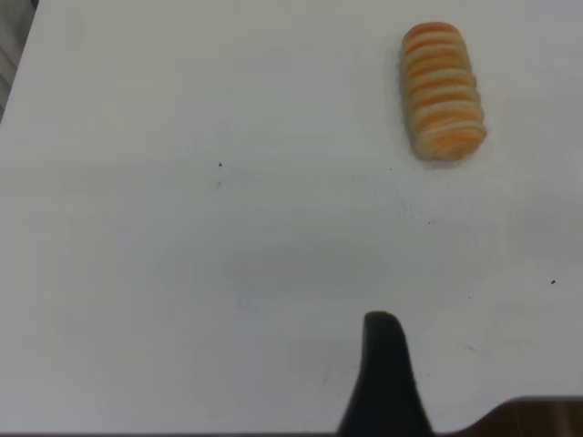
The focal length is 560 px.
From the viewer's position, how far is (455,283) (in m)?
0.45

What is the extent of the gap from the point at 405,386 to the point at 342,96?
18.91 inches

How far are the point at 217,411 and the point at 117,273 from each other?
14.3cm

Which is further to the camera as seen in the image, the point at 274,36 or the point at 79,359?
the point at 274,36

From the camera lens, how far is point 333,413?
0.41 m

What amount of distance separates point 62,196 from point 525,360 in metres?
0.41

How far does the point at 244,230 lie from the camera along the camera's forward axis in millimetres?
482

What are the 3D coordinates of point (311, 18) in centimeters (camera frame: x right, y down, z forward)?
(1.5, -22.1, 60.0)

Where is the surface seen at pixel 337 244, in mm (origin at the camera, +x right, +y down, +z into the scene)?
(34, 16, 473)

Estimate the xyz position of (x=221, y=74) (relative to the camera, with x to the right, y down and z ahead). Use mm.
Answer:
(-77, -153, 567)

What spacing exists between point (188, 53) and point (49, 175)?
0.613 feet

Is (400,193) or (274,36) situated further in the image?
(274,36)

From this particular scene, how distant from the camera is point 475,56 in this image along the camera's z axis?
0.57 m

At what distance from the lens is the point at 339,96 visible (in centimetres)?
55.0

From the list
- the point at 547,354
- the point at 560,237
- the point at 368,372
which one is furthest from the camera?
the point at 560,237

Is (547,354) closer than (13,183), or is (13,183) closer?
(547,354)

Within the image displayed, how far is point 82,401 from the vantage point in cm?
41.9

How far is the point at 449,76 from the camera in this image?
50.1 centimetres

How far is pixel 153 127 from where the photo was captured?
0.54m

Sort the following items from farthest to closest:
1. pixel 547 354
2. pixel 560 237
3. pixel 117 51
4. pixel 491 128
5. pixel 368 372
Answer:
pixel 117 51, pixel 491 128, pixel 560 237, pixel 547 354, pixel 368 372

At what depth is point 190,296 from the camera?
455 mm

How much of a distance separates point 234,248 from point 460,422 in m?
0.22

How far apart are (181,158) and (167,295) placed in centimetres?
13.5
